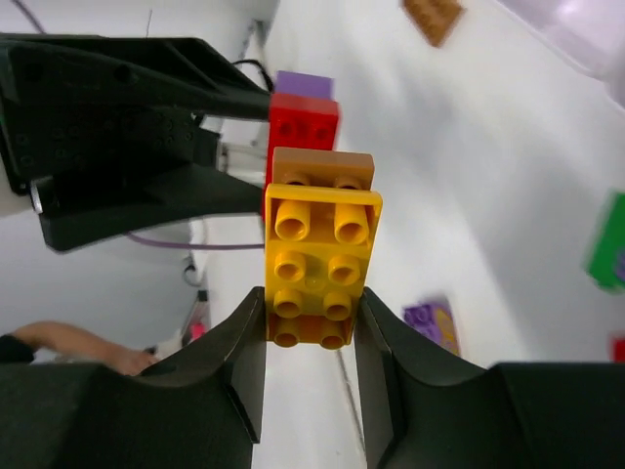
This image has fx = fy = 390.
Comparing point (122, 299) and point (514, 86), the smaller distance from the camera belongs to point (514, 86).
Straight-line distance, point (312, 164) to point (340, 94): 13.5 inches.
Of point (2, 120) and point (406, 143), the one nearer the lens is point (2, 120).
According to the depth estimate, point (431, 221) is 11.8 inches from the camera.
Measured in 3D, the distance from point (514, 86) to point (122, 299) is 61.2 inches.
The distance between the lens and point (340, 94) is 16.9 inches.
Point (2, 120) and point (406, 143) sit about 10.6 inches from each other.
